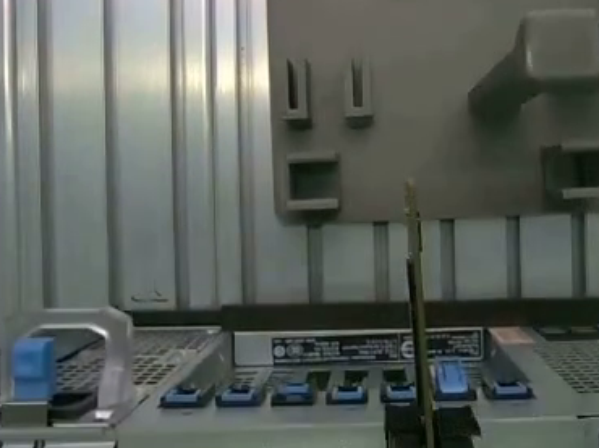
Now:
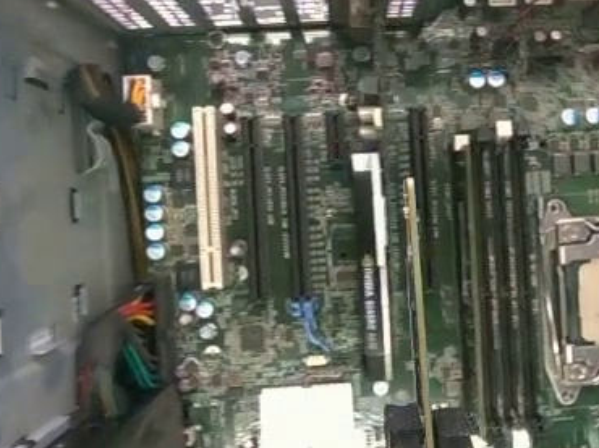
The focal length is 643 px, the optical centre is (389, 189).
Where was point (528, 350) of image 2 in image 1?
out of view
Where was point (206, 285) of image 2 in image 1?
out of view
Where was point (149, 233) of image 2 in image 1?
out of view
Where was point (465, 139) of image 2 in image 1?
out of view
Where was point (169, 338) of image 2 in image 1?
out of view
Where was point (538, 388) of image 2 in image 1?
out of view
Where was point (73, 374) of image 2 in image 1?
out of view
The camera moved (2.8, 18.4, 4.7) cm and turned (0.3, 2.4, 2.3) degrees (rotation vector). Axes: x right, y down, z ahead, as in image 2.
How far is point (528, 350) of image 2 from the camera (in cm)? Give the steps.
Same point in image 1: out of view, so can't triangulate
Depth by eye ≈ 31.8 cm
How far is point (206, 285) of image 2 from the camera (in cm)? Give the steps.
Same point in image 1: out of view, so can't triangulate
Depth by eye ≈ 29.8 cm
